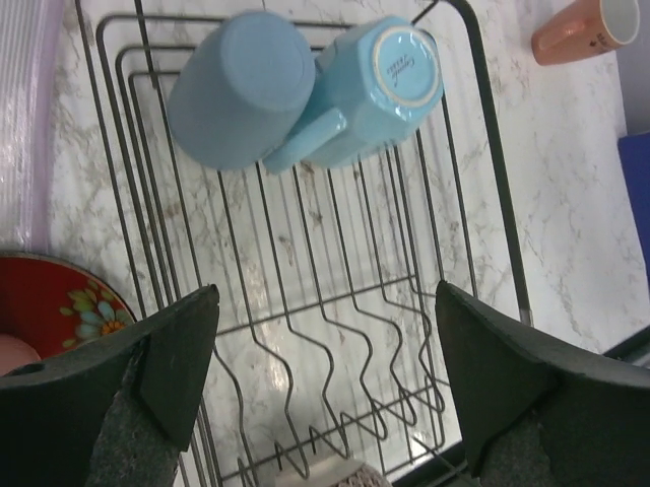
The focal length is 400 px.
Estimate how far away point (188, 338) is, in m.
0.117
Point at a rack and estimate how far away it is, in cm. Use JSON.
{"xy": [326, 263], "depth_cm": 35.6}
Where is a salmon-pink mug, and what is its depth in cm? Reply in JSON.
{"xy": [592, 27], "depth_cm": 40.4}
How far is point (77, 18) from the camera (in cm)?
27.3
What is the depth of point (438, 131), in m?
0.413
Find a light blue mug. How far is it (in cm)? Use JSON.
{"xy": [378, 86], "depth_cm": 22.1}
